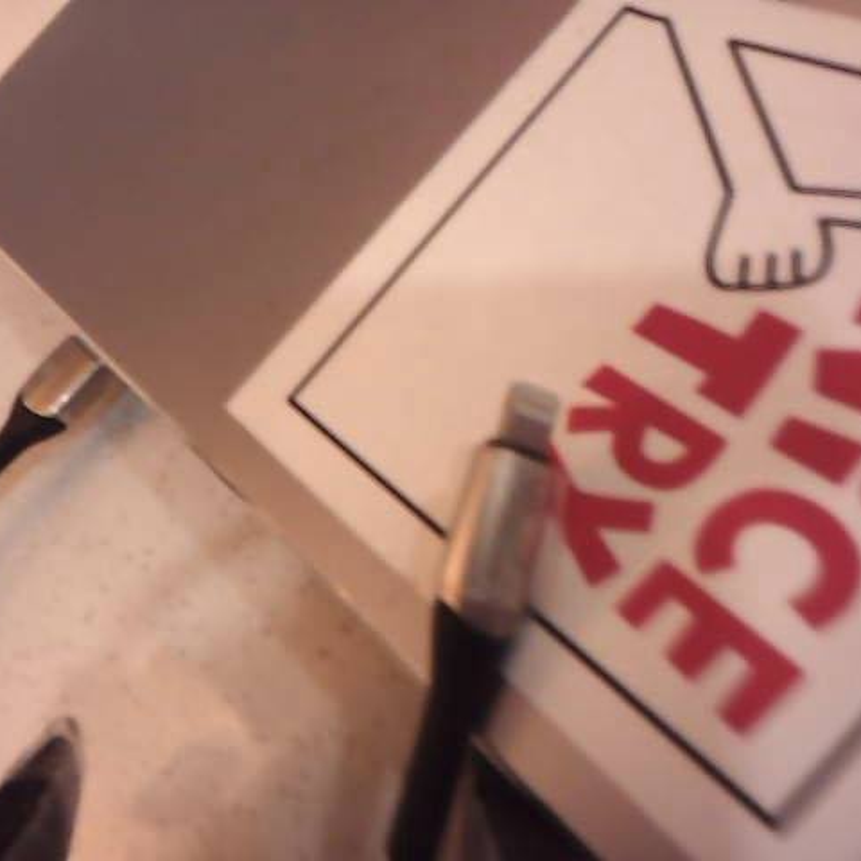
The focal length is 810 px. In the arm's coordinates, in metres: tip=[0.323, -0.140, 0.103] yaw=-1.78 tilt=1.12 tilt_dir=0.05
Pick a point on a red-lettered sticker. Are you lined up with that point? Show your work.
Red-lettered sticker: pixel (652, 451)
Where the gripper would land if lowered straight down: (366, 791)
Offset right in the picture ≈ 0.048 m
Offset up in the picture ≈ 0.033 m
Picture right, in the arm's axes = (cos(yaw), sin(yaw)) = (cos(-1.78), sin(-1.78)) = (-0.208, -0.978)
Picture up, in the arm's axes = (-sin(yaw), cos(yaw)) = (0.978, -0.208)
Move = offset right × picture right + offset up × picture up = 0.048 × (-0.208, -0.978) + 0.033 × (0.978, -0.208) = (0.022, -0.054) m
Goal = tip + move = (0.323, -0.140) + (0.022, -0.054) = (0.345, -0.194) m
Distance to move = √(0.022² + (-0.054)²) = 0.058 m
Lined up (within 0.02 m)? 0.058 ≥ 0.02, so no
